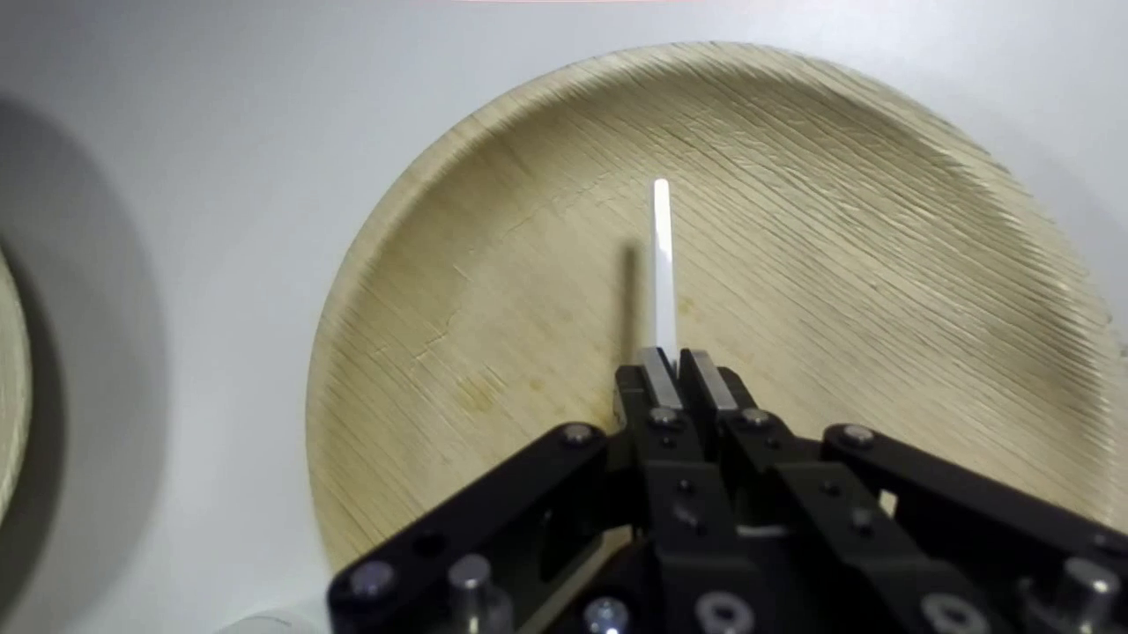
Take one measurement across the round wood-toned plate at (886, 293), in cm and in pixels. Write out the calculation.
Real size ≈ 22.7 cm
Edges: (324, 314), (1084, 275)
Apparent size = sqrt((1084 - 324)^2 + (314 - 275)^2) = 761 px
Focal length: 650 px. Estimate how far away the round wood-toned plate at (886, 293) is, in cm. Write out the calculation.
Distance = focal length * real size / apparent size = 650 * 22.7 / 761 = 19.4 cm
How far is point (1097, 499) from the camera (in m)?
0.190
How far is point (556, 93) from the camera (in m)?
0.196
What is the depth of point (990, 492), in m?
0.110
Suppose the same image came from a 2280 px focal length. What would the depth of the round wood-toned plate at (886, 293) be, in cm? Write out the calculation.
Distance = focal length * real size / apparent size = 2280 * 22.7 / 761 = 68.0 cm
